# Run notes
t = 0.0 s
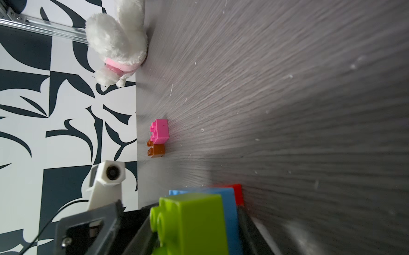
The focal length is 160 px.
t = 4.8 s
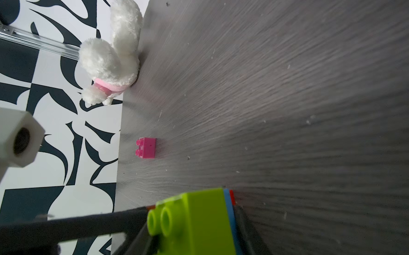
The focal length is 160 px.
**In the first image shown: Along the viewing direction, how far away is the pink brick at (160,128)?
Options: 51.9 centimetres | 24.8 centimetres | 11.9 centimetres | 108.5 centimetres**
24.8 centimetres

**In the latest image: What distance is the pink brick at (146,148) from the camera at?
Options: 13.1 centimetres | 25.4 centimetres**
25.4 centimetres

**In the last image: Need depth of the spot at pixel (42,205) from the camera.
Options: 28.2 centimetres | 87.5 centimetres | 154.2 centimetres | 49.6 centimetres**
49.6 centimetres

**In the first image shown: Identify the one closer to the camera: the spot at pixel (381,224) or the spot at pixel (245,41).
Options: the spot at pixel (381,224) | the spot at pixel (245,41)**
the spot at pixel (381,224)

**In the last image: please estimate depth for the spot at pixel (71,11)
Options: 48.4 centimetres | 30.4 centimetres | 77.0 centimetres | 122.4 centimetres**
48.4 centimetres

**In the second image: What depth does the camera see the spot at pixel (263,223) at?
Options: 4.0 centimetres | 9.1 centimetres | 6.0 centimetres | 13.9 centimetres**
9.1 centimetres

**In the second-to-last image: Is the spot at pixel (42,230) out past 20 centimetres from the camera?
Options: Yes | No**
Yes

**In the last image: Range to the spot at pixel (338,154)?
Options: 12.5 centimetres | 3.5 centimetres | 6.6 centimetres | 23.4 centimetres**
6.6 centimetres

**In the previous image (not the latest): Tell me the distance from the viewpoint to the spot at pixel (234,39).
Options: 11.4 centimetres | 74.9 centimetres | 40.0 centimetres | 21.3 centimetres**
11.4 centimetres

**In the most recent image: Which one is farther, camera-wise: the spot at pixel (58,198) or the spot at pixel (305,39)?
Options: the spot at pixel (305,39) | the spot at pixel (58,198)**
the spot at pixel (58,198)

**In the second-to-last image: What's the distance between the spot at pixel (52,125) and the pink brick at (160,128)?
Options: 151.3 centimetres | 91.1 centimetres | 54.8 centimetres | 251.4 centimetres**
54.8 centimetres

